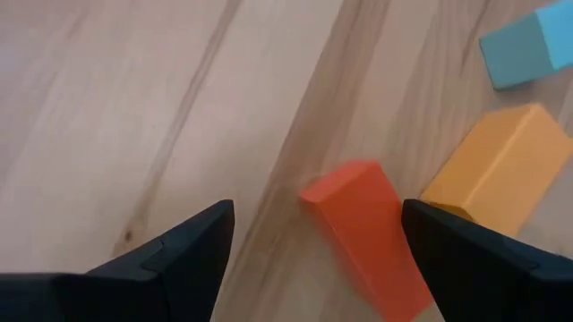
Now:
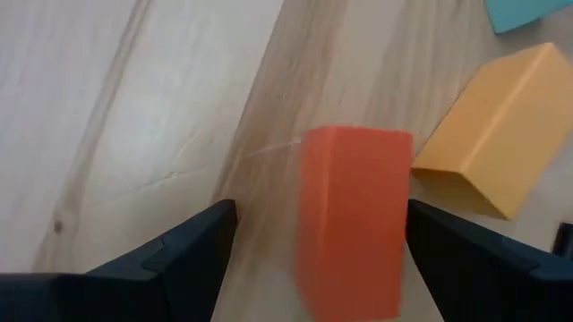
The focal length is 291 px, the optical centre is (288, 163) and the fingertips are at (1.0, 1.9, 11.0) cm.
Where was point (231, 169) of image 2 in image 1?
[270, 195]
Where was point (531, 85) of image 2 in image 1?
[521, 138]
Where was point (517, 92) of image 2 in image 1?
[509, 143]
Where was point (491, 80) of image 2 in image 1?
[490, 128]
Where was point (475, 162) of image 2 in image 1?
[475, 199]
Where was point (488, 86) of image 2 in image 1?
[487, 134]
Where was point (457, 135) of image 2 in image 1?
[460, 175]
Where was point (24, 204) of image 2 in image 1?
[102, 217]
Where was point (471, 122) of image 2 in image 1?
[472, 164]
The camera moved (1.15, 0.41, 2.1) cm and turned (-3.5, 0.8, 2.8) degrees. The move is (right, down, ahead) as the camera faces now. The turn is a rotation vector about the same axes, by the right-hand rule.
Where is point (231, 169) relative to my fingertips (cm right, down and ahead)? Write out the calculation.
Same point in image 1: (270, 195)
Lens distortion: small
Corrected for the turn = (270, 195) rotated by (3.5, -0.8, -2.8) degrees = (267, 178)
Parallax in x = 267 − 231 = 36 px
Pixels from centre = 267 − 288 = -21 px
Depth = (focal length × move right − pixels from centre × move ahead) / parallax = (291 × 1.15 − (-21) × 2.1) / 36 = (334.65 − (-44.1)) / 36 = 378.75 / 36 = 10.5 cm
Right of the camera = (x − centre x) × depth / focal length = (231 − 288) × 10.5 / 291 = -2.1 cm
Down from the camera = (y − centre y) × depth / focal length = (169 − 163) × 10.5 / 291 = 0.2 cm
From the fingertips = (right, down, depth) − fingertips = (-2.1, 0.2, 10.5) − (1.0, 1.9, 11.0) = (-3.1, -1.7, -0.5) cm
Between the fingers? maybe
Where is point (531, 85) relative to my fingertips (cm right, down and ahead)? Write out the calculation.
Same point in image 1: (521, 138)
Lens distortion: small
Corrected for the turn = (521, 138) rotated by (3.5, -0.8, -2.8) degrees = (514, 109)
Parallax in y = 109 − 85 = 24 px
Pixels from centre = 109 − 163 = -54 px
Depth = (focal length × move down − pixels from centre × move ahead) / parallax = (291 × 0.41 − (-54) × 2.1) / 24 = (119.31 − (-113.4)) / 24 = 232.71 / 24 = 9.7 cm
Right of the camera = (x − centre x) × depth / focal length = (531 − 288) × 9.7 / 291 = 8.1 cm
Down from the camera = (y − centre y) × depth / focal length = (85 − 163) × 9.7 / 291 = -2.6 cm
From the fingertips = (right, down, depth) − fingertips = (8.1, -2.6, 9.7) − (1.0, 1.9, 11.0) = (7.1, -4.5, -1.3) cm
Between the fingers? no
